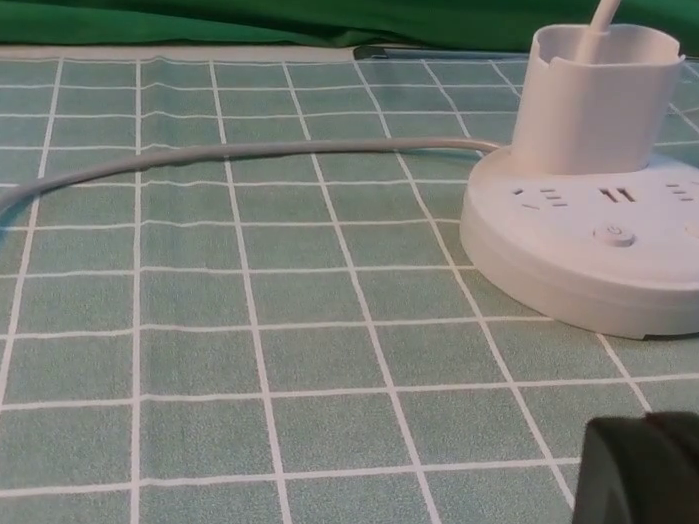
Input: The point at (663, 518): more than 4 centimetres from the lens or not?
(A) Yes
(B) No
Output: (A)
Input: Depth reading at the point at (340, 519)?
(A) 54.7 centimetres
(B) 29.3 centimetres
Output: (B)
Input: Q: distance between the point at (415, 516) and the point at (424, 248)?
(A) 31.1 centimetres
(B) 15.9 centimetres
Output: (B)
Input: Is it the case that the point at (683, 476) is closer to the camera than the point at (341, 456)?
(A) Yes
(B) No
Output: (A)
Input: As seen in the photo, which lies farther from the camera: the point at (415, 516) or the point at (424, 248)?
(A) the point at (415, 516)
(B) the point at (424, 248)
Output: (B)
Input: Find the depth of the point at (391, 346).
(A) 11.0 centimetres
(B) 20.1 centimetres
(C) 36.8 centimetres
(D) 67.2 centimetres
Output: (C)
